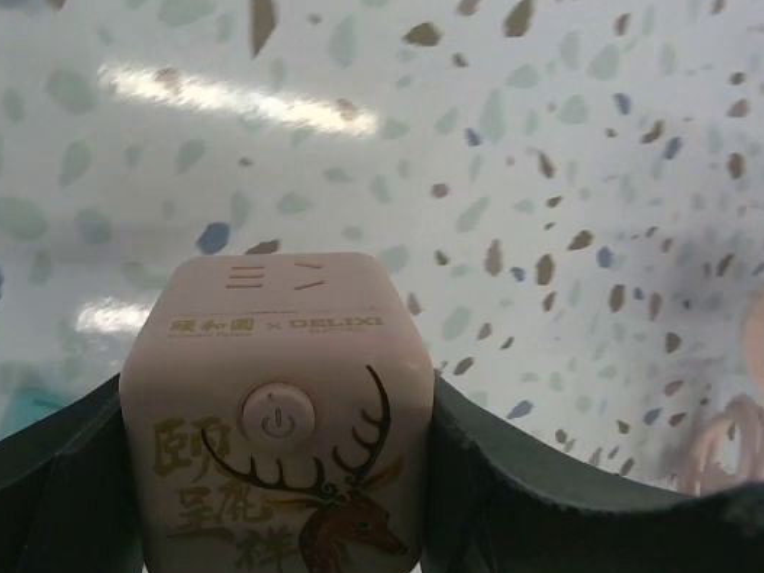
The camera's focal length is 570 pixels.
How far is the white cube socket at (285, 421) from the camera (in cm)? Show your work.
Physical size ≈ 5.3 cm
Edge pixels: (128, 429), (429, 415)
Size in the image = √((429 - 128)² + (429 - 415)²) = 301 px
Distance = focal length × physical size / size in the image = 570 × 5.3 / 301 = 10.0 cm
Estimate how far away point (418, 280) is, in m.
0.29
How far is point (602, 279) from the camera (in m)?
0.35
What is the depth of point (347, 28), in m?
0.24
